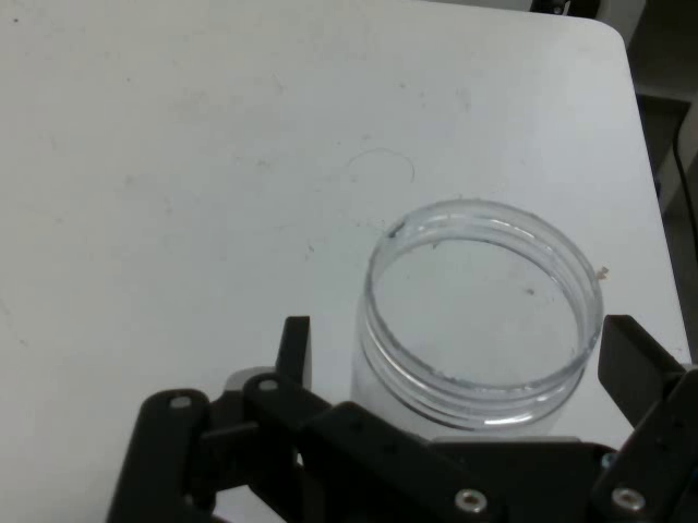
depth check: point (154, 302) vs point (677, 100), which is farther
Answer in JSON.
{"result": "point (677, 100)"}
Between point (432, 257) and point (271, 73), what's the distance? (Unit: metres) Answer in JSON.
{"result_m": 0.357}
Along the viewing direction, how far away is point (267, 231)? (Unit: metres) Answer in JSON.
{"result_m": 0.410}
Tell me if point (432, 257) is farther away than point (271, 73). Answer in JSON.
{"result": false}
